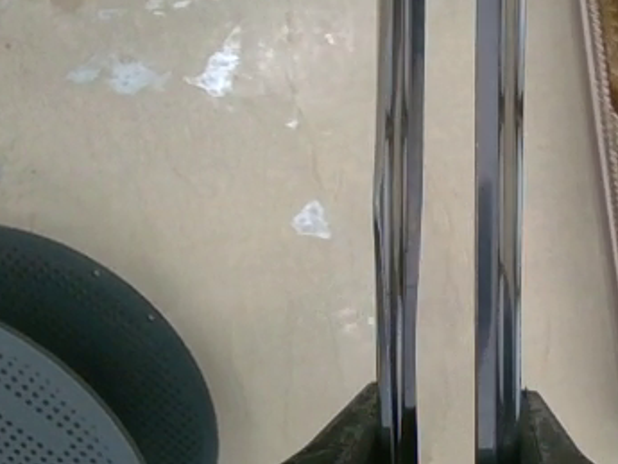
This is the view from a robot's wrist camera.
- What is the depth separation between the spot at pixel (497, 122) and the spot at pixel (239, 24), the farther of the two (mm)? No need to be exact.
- About 217 mm.
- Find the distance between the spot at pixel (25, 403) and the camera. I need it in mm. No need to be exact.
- About 319 mm.
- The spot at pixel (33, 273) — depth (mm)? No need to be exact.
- About 375 mm.
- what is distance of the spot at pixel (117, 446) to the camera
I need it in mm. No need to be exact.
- About 317 mm.
